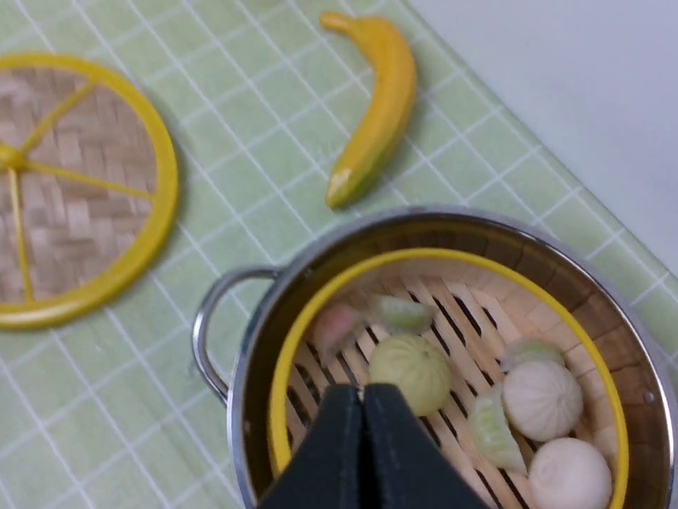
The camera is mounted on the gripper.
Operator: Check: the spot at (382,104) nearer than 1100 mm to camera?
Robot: Yes
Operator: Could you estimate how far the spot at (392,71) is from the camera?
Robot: ~519 mm
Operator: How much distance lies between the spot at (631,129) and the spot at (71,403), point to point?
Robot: ~421 mm
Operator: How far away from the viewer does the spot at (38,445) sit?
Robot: ~433 mm
